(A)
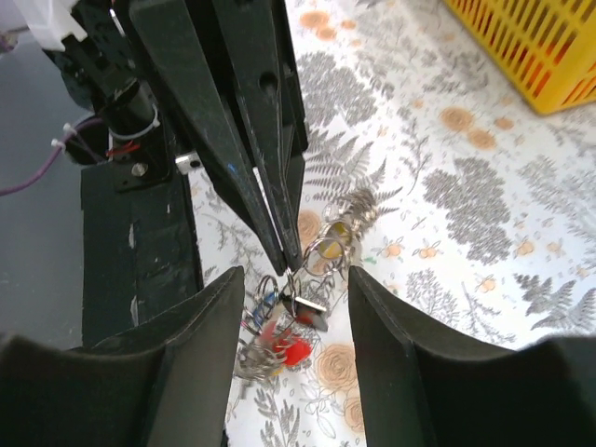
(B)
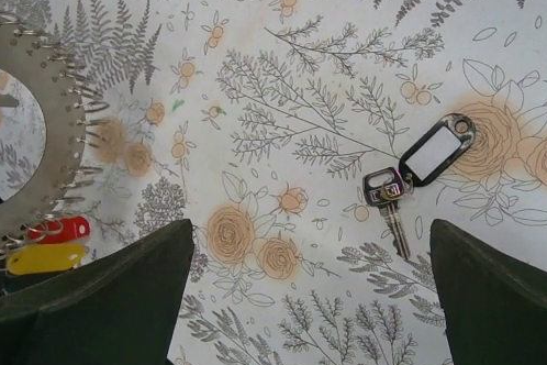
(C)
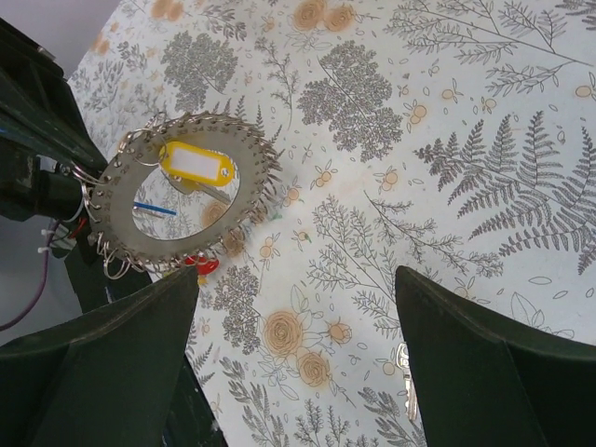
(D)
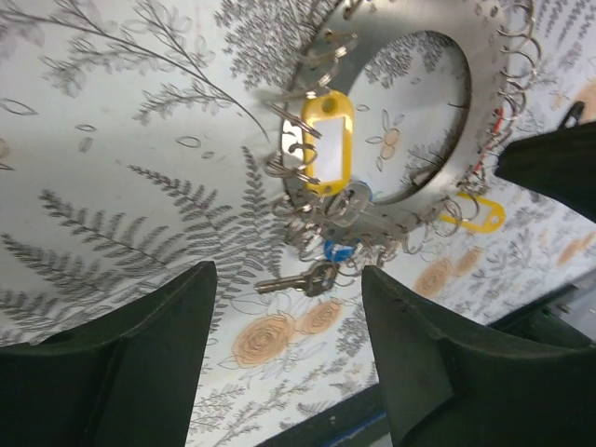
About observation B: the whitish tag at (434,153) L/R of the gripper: right
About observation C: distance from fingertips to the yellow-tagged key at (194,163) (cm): 12.6
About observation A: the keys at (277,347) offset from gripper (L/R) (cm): left 1.7
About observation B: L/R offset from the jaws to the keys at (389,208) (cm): right 4.5
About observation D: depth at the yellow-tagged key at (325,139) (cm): 15.9
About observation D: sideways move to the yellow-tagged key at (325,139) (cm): right 1.6
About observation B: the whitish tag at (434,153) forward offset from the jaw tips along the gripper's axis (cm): 8.1
